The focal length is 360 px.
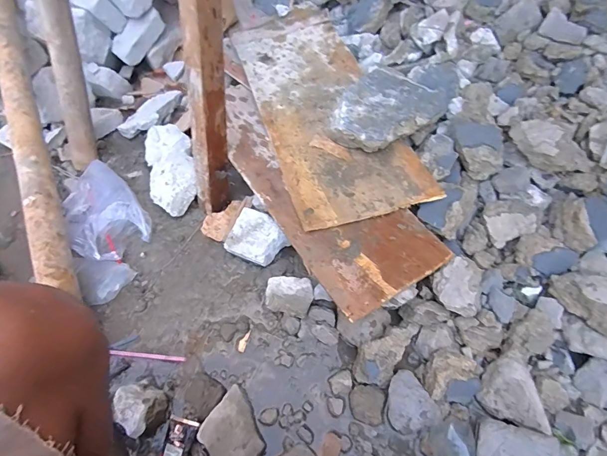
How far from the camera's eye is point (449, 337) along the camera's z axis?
2.065 feet

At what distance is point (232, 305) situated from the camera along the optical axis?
69.8 centimetres

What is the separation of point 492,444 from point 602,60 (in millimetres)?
874

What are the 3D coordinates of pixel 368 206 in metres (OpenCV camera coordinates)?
(0.129, -0.042, 0.704)

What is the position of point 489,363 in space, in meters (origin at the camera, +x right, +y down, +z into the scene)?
(0.320, 0.233, 0.613)

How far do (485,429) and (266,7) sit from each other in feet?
4.323

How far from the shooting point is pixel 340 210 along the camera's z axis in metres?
0.695

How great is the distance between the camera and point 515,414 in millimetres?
551

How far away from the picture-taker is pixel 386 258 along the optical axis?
0.634 m

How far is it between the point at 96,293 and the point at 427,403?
0.656 m

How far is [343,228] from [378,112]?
29.1cm

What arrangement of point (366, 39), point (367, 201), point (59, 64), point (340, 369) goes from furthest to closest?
point (366, 39)
point (59, 64)
point (367, 201)
point (340, 369)

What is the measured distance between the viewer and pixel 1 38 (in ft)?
2.971

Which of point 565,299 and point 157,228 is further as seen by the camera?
point 157,228

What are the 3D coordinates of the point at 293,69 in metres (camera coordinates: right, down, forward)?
(-0.027, -0.423, 0.953)

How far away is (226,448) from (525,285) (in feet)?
1.956

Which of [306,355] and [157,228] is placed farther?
[157,228]

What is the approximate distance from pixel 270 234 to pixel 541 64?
762mm

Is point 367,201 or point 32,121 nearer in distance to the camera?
point 367,201

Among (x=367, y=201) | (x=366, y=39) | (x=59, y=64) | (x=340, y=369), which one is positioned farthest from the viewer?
(x=366, y=39)

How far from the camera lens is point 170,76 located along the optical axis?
3.985 feet

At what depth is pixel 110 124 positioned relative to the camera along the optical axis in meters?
1.049

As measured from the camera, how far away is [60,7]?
0.766 meters
